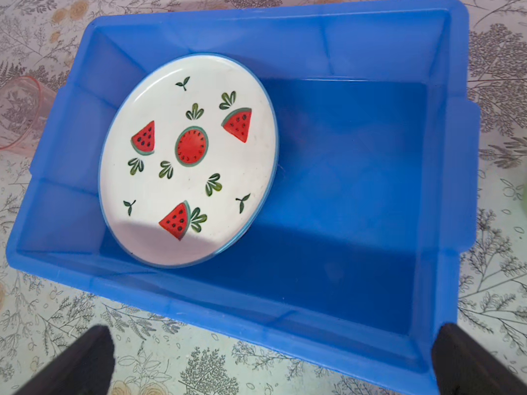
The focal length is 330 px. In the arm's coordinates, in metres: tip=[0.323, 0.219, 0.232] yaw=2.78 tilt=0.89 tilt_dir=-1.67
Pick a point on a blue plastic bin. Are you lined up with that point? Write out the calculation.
Blue plastic bin: at (333, 285)
Spot straight below the gripper: (347, 312)
Offset right in the image ≈ -0.010 m
Offset up in the image ≈ 0.021 m
Image right, in the arm's axes = (cos(yaw), sin(yaw)) = (cos(2.78), sin(2.78)) = (-0.935, 0.354)
Image up, in the arm's axes = (-sin(yaw), cos(yaw)) = (-0.354, -0.935)
Move = offset right × image right + offset up × image up = -0.010 × (-0.935, 0.354) + 0.021 × (-0.354, -0.935) = (0.002, -0.023) m
Goal = tip + move = (0.323, 0.219) + (0.002, -0.023) = (0.325, 0.196) m
Length of the move = √(0.002² + (-0.023)²) = 0.023 m
Lined up (within 0.02 m)? 0.023 ≥ 0.02, so no
